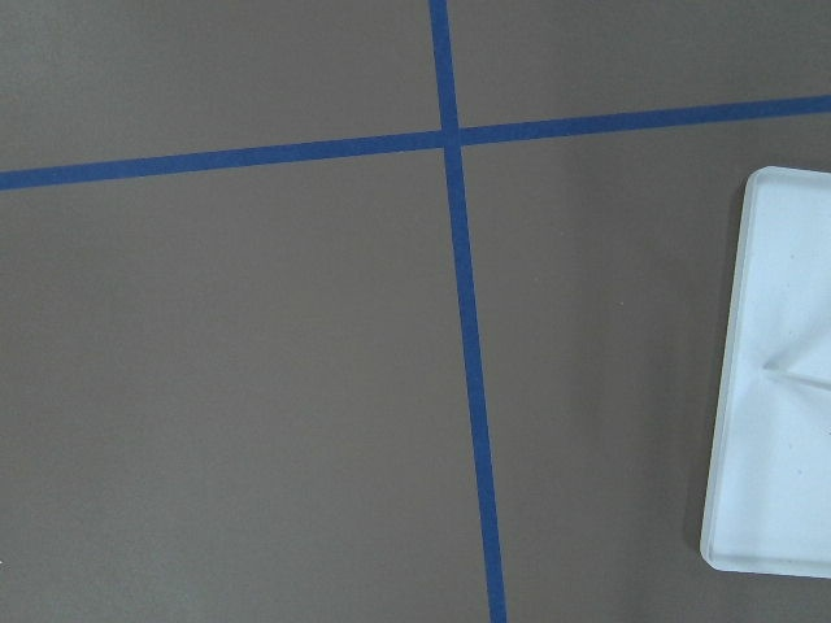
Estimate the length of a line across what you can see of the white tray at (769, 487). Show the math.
Physical span ≈ 24.4 cm
Edges: (766, 168), (766, 573)
Span in pixels = 573 - 168 = 405 px
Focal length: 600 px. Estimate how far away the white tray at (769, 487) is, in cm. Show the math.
Depth = focal length · physical span / span in pixels = 600 · 24.4 / 405 = 36.1 cm
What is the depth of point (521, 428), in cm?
36.1
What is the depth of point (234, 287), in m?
0.35
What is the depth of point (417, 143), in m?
0.35
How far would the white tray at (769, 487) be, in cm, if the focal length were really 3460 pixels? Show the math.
Depth = focal length · physical span / span in pixels = 3460 · 24.4 / 405 = 208.5 cm
